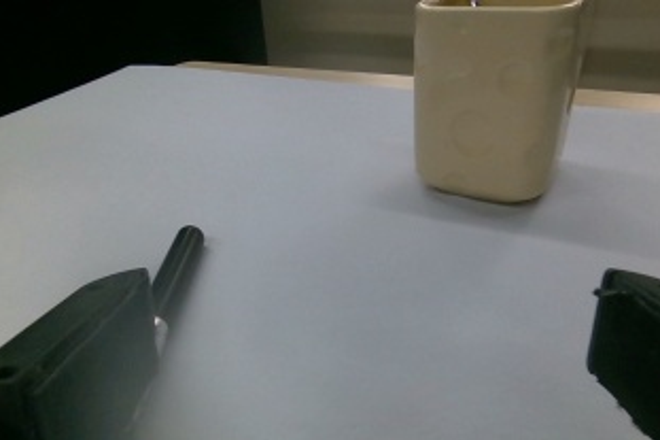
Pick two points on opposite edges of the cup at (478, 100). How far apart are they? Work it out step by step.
Physical size ~ 8.1 cm
Endpoints: (414, 100), (569, 100)
Size in pixels = 569 - 414 = 155 px
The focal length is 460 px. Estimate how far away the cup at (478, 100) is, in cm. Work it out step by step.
Depth = focal length * physical size / size in pixels = 460 * 8.1 / 155 = 24.0 cm
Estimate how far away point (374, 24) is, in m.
1.532
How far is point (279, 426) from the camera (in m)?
0.178
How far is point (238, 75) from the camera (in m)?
0.556
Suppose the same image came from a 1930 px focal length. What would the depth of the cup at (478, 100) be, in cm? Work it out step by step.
Depth = focal length * physical size / size in pixels = 1930 * 8.1 / 155 = 100.9 cm
